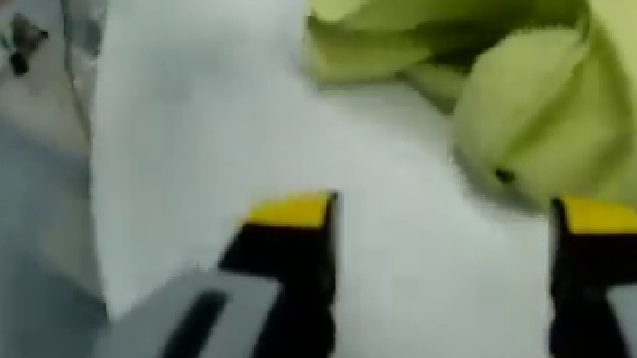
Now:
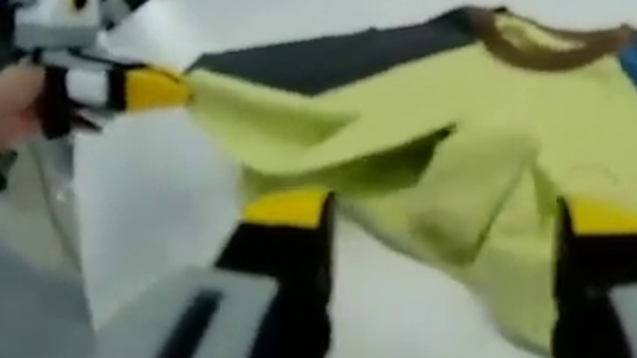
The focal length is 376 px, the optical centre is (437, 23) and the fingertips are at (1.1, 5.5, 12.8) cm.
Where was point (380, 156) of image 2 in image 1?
[465, 32]
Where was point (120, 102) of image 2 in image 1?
out of view
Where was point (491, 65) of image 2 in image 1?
out of view
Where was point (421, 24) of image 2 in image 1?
out of view
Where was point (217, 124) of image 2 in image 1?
out of view
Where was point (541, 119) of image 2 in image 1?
out of view
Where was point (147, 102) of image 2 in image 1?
out of view
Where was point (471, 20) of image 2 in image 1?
out of view
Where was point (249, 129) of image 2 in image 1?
out of view
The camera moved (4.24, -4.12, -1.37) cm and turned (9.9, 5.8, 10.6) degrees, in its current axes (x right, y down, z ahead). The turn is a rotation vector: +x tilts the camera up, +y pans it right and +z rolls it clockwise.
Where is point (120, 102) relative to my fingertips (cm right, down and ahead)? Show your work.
In image 1: out of view, so can't triangulate
Estimated depth ≈ 18.0 cm
Right of the camera ≈ -21.1 cm
Down from the camera ≈ 5.3 cm
From the fingertips = (right, down, depth) − fingertips = (-21.1, 5.3, 18.0) − (1.1, 5.5, 12.8) = (-22.2, -0.2, 5.2) cm
Between the fingers? no
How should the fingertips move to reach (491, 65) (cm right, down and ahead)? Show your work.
In image 1: out of view, so can't triangulate
Estimated depth ≈ 29.3 cm
Right of the camera = (x − centre x) × depth / focal length = (491 − 437) × 29.3 / 376 = 4.2 cm
Down from the camera = (y − centre y) × depth / focal length = (65 − 23) × 29.3 / 376 = 3.3 cm
From the fingertips = (right, down, depth) − fingertips = (4.2, 3.3, 29.3) − (1.1, 5.5, 12.8) = (3.1, -2.2, 16.5) cm
Between the fingers? no
